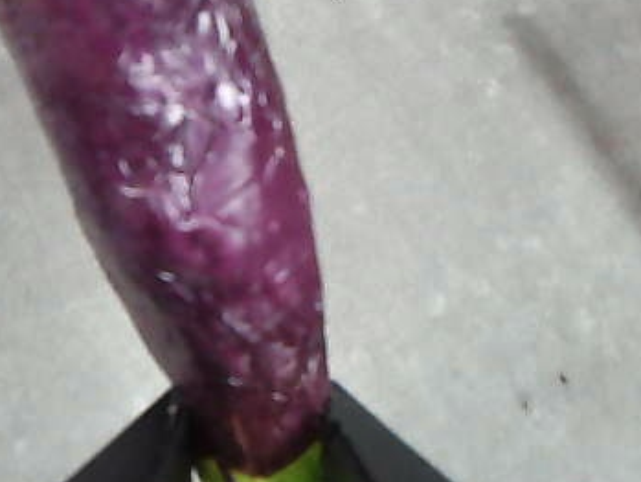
closest to cam between the eggplant at pixel column 153, row 111 and the point at column 487, row 168? -> the eggplant at pixel column 153, row 111
Of the point at column 476, row 335 and the point at column 588, row 2, is the latter farther from the camera? -> yes
Distance of the point at column 197, row 175 from the lens? -> about 3.4 inches
7.7 inches: is the point at column 56, row 302 farther than that from the camera? -> yes
Between the point at column 399, row 2 and the point at column 281, row 322, which is at greater depth? -> the point at column 399, row 2
